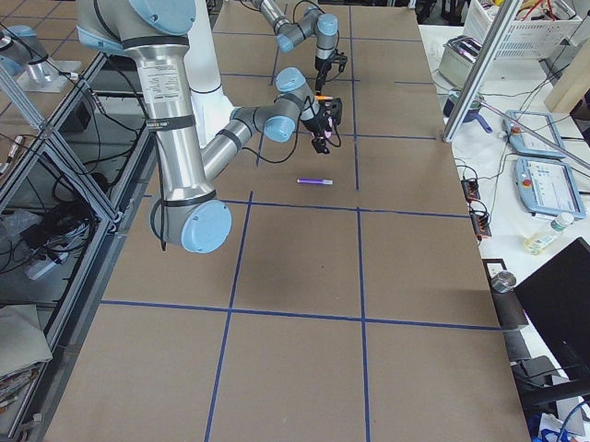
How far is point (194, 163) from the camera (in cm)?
68.2
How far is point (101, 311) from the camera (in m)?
1.03
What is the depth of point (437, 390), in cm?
90.0
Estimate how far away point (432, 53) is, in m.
2.03
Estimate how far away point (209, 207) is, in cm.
69.0
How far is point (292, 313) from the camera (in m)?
1.02
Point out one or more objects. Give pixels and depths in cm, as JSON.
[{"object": "small plastic bottle", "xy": [536, 243], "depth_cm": 121.1}, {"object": "orange black connector strip", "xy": [480, 220], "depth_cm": 128.9}, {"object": "silver toaster", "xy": [458, 55], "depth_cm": 173.9}, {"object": "blue pot with lid", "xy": [473, 114], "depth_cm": 161.0}, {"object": "metal cup", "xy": [502, 281], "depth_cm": 109.1}, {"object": "aluminium frame post", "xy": [511, 14], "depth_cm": 101.1}]
